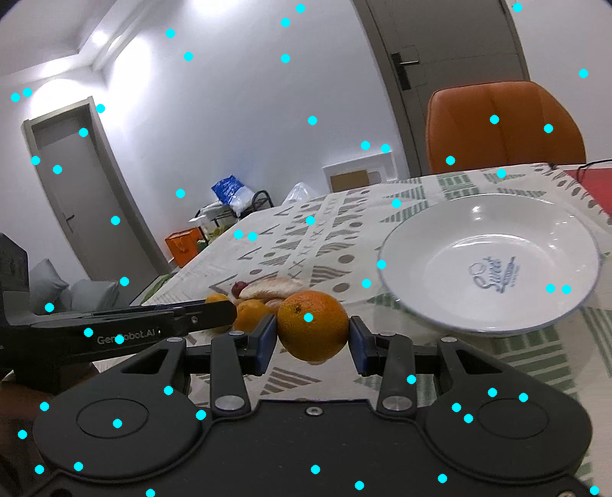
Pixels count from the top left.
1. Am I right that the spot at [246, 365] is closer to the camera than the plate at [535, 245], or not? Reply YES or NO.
YES
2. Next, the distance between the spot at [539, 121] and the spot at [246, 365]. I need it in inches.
33.4
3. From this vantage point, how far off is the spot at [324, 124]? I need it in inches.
64.6
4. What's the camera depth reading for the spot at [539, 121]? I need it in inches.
20.5
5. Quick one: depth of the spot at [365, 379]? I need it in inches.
7.4
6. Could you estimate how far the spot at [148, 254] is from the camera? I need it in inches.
101.1
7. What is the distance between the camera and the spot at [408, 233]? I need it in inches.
11.1
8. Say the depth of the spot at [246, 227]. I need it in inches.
23.3
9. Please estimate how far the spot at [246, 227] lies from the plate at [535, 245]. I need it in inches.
20.5
